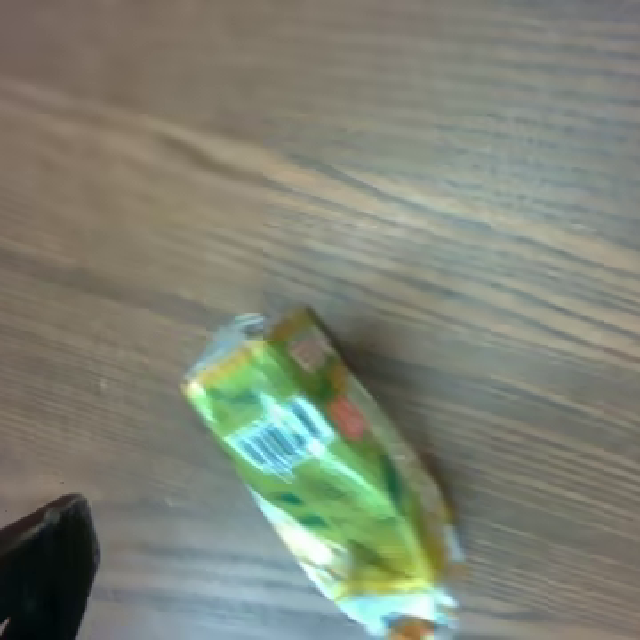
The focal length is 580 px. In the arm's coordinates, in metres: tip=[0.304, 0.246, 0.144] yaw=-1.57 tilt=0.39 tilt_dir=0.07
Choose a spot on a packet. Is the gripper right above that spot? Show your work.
Packet: pixel (324, 466)
Going straight down, the gripper lands at: (384, 383)
Gap right in the picture ≈ -0.019 m
Gap up in the picture ≈ -0.019 m
Picture right, in the arm's axes = (cos(yaw), sin(yaw)) = (cos(-1.57), sin(-1.57)) = (0.001, -1.000)
Picture up, in the arm's axes = (-sin(yaw), cos(yaw)) = (1.000, 0.001)
Move = gap right × picture right + gap up × picture up = -0.019 × (0.001, -1.000) + (-0.019) × (1.000, 0.001) = (-0.019, 0.019) m
New position = tip + move = (0.304, 0.246) + (-0.019, 0.019) = (0.285, 0.265) m
Distance to move = √((-0.019)² + 0.019²) = 0.027 m
Lined up (within 0.02 m)? 0.027 ≥ 0.02, so no
